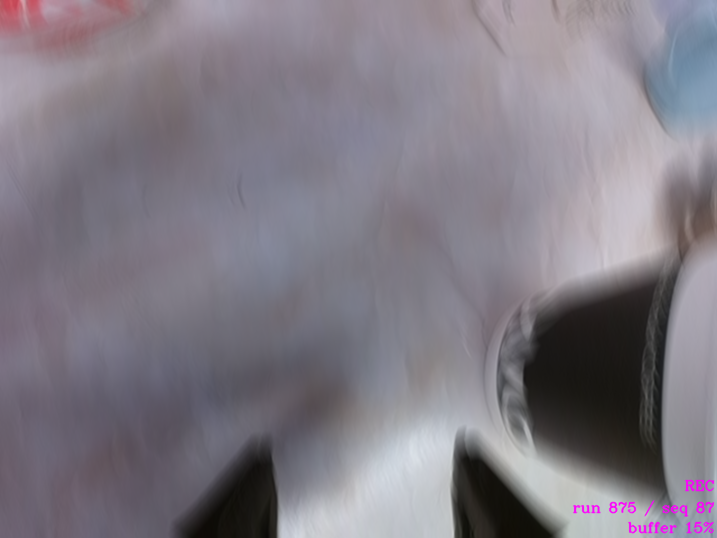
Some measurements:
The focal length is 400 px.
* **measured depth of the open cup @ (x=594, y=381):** 87 mm
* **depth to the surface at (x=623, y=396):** 76 mm
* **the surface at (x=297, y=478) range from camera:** 129 mm
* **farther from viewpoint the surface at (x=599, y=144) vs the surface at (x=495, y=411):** The surface at (x=599, y=144)
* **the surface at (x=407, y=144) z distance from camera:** 167 mm
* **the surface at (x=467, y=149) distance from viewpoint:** 176 mm
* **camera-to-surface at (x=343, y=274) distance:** 148 mm
